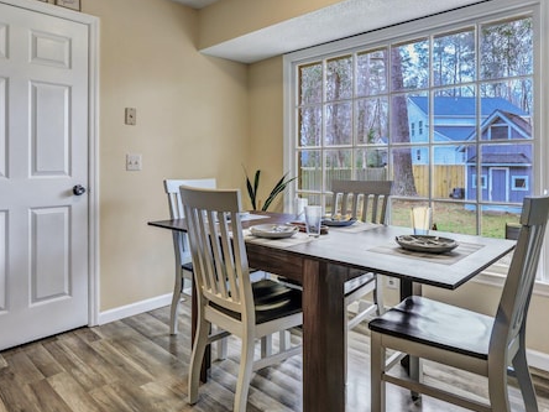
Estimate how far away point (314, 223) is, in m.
1.756
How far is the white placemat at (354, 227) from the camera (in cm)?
198.2
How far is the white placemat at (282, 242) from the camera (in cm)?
166.7
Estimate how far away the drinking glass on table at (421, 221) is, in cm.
165.9
